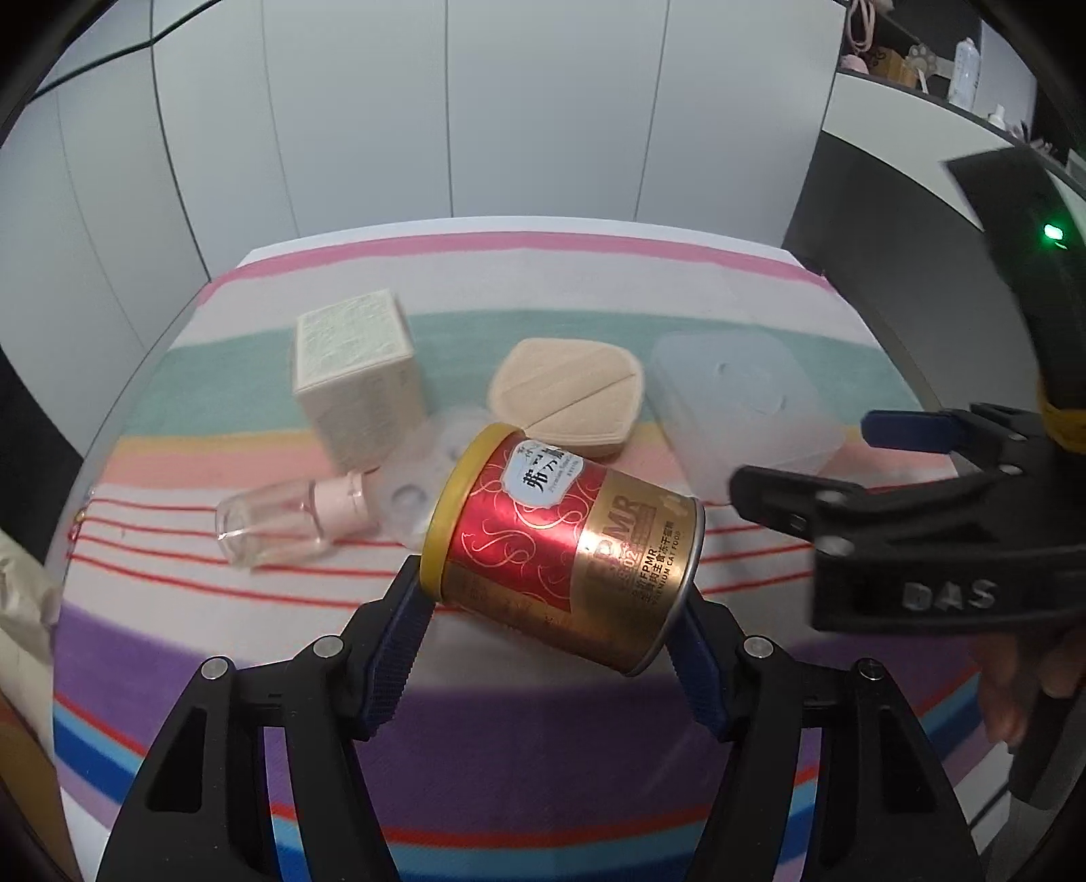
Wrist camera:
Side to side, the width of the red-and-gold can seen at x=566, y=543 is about 6.2 cm.
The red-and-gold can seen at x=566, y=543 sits 9.4 cm from the camera.
